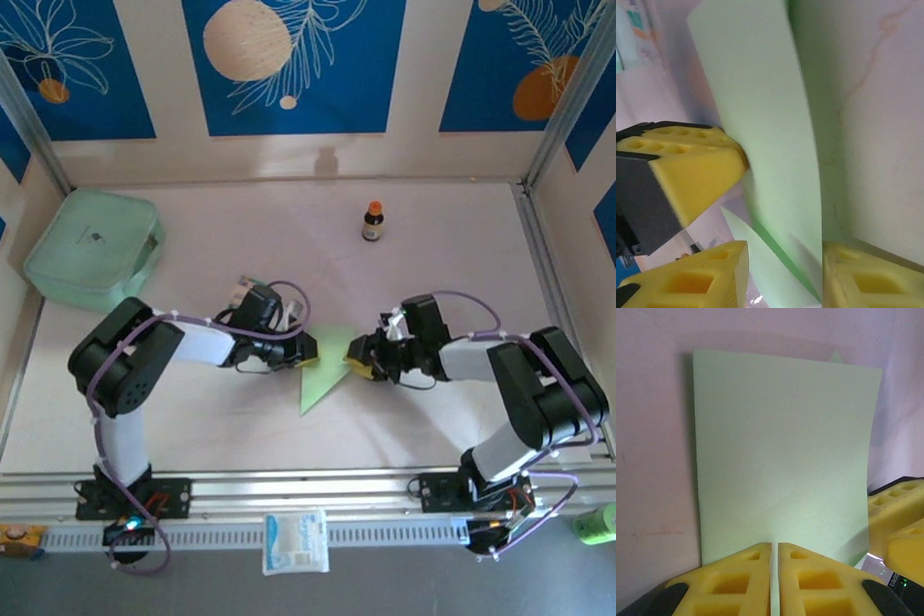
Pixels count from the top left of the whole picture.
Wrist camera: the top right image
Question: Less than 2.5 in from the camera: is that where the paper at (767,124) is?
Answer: Nope.

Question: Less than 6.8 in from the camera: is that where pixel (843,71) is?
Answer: Yep.

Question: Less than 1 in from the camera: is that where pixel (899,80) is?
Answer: Nope.

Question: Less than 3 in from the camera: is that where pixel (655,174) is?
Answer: Nope.

